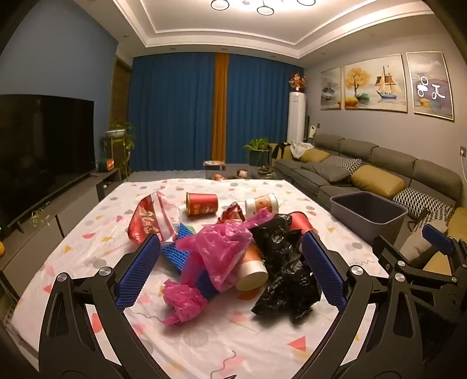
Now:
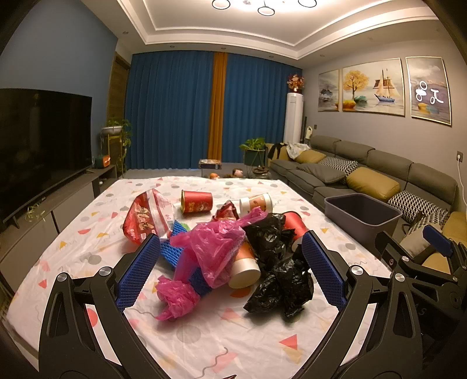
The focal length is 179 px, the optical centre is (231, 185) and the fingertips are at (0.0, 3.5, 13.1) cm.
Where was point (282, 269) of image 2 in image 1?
[290, 271]
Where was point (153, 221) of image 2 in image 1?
[159, 224]
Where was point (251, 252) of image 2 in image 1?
[258, 254]
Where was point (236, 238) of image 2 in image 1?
[243, 240]
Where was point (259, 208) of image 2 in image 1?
[265, 209]
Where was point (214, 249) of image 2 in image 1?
[221, 251]
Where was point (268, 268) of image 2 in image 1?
[276, 269]
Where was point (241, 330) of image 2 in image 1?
[249, 333]
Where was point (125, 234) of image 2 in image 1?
[130, 237]
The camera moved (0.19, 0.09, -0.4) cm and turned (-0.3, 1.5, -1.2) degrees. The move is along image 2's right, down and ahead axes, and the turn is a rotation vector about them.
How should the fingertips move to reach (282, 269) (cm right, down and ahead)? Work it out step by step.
Same point in image 1: (290, 271)
Lens distortion: too large to triangulate
Depth by eye ≈ 21.5 cm
Right of the camera ≈ 6.9 cm
Down from the camera ≈ 11.4 cm
Offset = (right, down, depth) − fingertips = (6.9, 11.4, 21.5) − (0.0, 3.5, 13.1) = (6.9, 7.9, 8.4) cm
Is that point where the fingertips would close? no
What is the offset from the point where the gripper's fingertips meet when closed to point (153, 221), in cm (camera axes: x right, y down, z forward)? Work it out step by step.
Same point in image 1: (159, 224)
Lens distortion: small
Corrected for the turn = (159, 224) rotated by (0.3, -1.5, 1.2) degrees = (153, 222)
Disparity in y = 222 − 221 = 1 px, too small to triangulate
Depth by eye ≈ 33.2 cm
Right of the camera ≈ -15.8 cm
Down from the camera ≈ 7.3 cm
Offset = (right, down, depth) − fingertips = (-15.8, 7.3, 33.2) − (0.0, 3.5, 13.1) = (-15.8, 3.8, 20.1) cm
Is that point where the fingertips would close? no
